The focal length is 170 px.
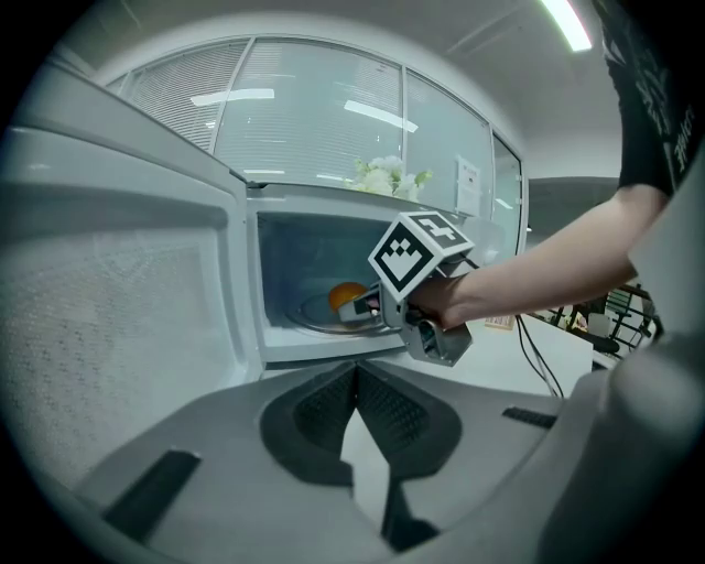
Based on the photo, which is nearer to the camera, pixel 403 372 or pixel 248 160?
pixel 403 372

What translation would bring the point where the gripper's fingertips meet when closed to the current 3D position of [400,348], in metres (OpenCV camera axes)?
(0.080, 0.074, 0.186)

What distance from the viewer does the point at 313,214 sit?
0.186 meters

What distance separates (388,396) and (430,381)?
2.3 centimetres

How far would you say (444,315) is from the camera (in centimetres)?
16.4

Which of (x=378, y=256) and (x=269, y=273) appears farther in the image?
(x=269, y=273)

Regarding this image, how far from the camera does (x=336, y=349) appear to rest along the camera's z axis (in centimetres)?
24.0

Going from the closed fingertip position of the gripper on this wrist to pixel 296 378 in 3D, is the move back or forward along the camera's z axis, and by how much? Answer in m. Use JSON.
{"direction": "back", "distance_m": 0.033}

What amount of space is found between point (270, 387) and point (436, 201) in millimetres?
1300

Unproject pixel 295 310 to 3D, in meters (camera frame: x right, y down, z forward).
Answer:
(-0.118, 0.058, 0.326)

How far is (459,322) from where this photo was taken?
158 mm

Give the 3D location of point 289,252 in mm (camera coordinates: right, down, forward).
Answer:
(-175, -78, 431)

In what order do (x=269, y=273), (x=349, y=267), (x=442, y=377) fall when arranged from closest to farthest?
(x=442, y=377)
(x=269, y=273)
(x=349, y=267)

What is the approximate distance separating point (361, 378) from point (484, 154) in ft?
6.599

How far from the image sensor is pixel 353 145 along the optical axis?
76.7 cm

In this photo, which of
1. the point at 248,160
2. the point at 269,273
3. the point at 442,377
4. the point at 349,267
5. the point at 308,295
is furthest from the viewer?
the point at 248,160

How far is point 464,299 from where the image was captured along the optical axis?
148mm

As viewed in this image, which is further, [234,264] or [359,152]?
[359,152]

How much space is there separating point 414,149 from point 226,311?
4.175ft

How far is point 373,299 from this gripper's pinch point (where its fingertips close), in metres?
0.105

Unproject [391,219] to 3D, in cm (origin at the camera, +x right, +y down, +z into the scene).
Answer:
(5.1, -8.4, 21.4)

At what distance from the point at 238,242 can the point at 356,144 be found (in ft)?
3.174

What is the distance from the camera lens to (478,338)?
12.87 inches

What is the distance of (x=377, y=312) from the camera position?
21.0cm

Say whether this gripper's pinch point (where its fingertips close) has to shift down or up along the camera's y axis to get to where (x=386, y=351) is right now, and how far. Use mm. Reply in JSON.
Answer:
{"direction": "down", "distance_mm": 75}

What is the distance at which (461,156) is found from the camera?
101.0 centimetres

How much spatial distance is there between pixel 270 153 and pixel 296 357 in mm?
927
